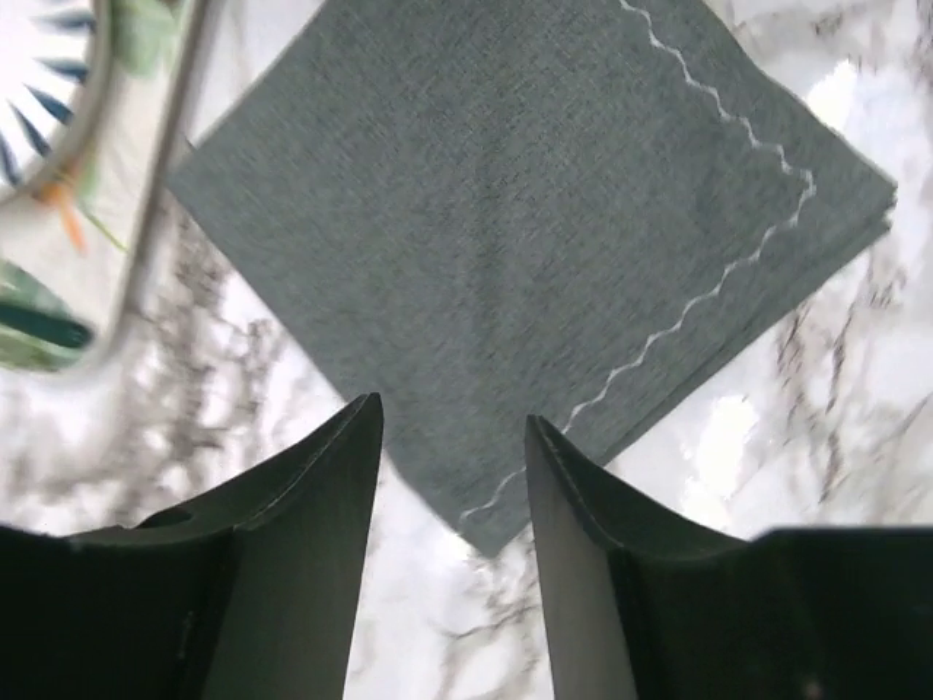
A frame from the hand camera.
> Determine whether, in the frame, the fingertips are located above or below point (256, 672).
Above.
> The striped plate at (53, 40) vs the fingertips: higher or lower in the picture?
Higher.
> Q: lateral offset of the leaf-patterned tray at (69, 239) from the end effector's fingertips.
Left 21.8 cm.
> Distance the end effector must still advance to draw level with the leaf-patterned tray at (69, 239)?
17.2 cm.
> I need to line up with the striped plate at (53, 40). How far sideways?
Left 21.4 cm.
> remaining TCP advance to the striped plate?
23.9 cm.
